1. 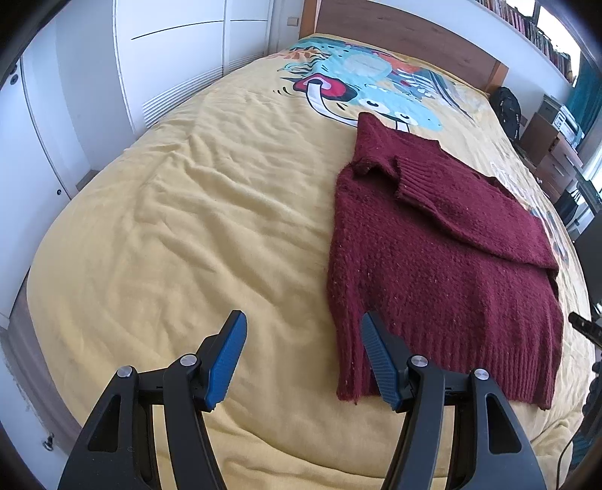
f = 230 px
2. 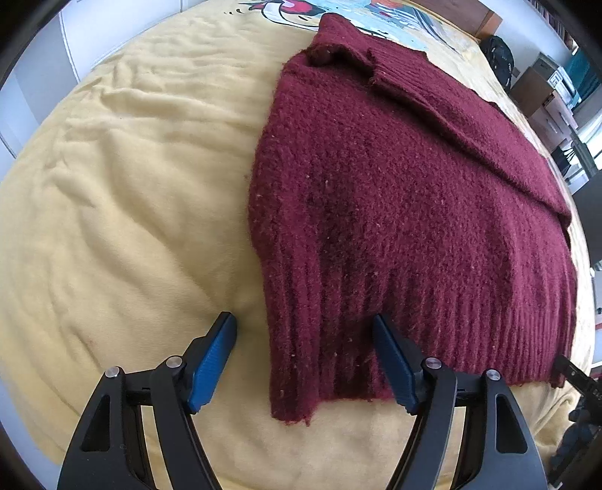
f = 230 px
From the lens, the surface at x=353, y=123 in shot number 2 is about 14 centimeters away.
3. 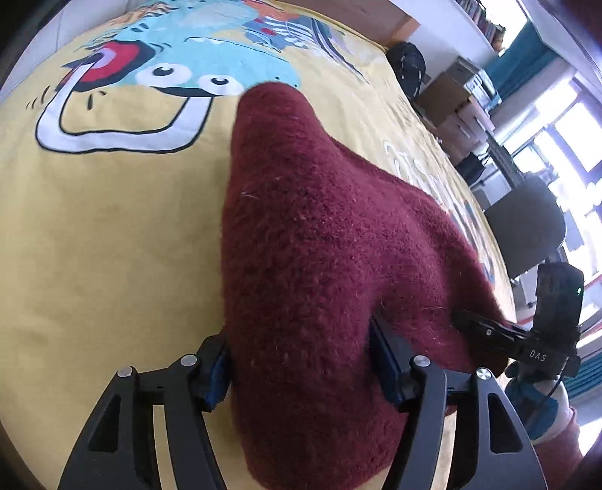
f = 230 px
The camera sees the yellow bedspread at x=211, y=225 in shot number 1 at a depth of 25 centimeters.
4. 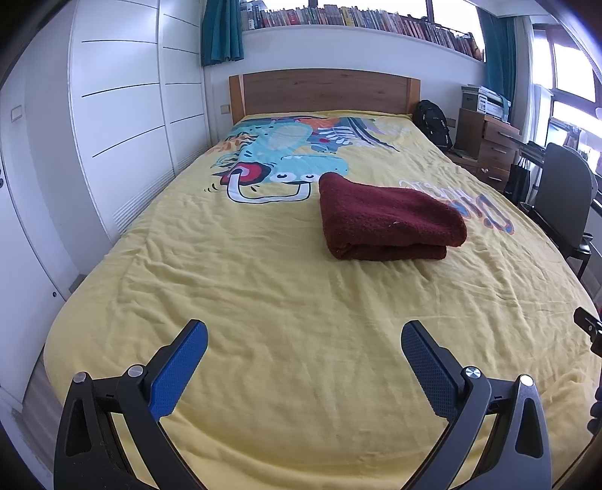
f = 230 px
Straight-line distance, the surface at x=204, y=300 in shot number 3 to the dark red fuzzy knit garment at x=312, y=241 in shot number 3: 9 centimeters.
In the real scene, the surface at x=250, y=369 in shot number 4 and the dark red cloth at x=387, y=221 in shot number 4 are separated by 30 centimeters, point to point.
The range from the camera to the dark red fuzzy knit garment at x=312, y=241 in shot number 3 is 10 centimeters.
